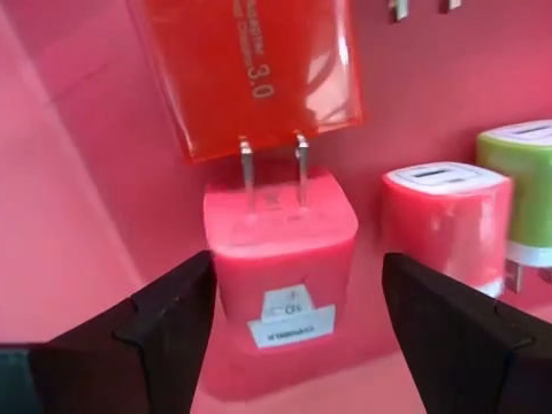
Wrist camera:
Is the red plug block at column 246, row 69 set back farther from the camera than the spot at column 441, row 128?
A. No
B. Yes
A

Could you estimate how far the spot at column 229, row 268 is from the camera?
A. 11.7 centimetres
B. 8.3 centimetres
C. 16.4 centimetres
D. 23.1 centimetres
B

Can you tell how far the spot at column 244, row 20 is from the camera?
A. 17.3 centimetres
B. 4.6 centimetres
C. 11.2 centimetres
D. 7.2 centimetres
D

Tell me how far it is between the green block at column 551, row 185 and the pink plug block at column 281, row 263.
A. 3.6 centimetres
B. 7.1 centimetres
B

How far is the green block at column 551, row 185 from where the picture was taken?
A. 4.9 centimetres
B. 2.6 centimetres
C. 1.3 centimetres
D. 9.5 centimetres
D

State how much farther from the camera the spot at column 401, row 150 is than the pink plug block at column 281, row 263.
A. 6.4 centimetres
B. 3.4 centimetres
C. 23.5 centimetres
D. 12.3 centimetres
B

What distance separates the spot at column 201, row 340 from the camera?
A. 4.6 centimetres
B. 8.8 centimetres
B

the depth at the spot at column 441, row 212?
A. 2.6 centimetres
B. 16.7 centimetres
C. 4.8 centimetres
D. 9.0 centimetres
D

